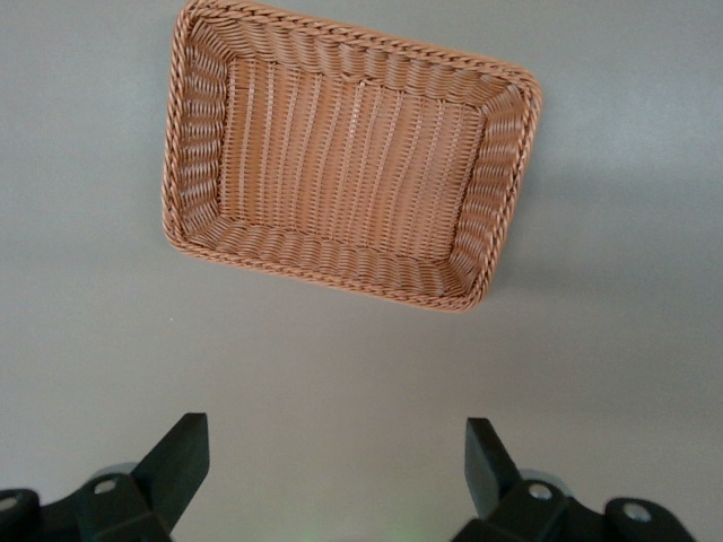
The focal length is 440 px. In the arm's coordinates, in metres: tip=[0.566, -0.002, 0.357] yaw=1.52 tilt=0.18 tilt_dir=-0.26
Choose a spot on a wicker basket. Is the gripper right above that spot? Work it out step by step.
Wicker basket: pixel (345, 157)
Where the gripper would land: (367, 250)
Offset right in the picture ~ -0.022 m
Offset up in the picture ~ 0.102 m
Picture right, in the arm's axes = (cos(yaw), sin(yaw)) = (cos(1.52), sin(1.52)) = (0.051, 0.999)
Picture up, in the arm's axes = (-sin(yaw), cos(yaw)) = (-0.999, 0.051)
Move = offset right * picture right + offset up * picture up = -0.022 * (0.051, 0.999) + 0.102 * (-0.999, 0.051) = (-0.103, -0.017) m
Goal = tip + move = (0.566, -0.002) + (-0.103, -0.017) = (0.463, -0.019) m
Distance to move = sqrt((-0.103)**2 + (-0.017)**2) = 0.104 m
Lined up (within 0.02 m)? 0.104 >= 0.02, so no
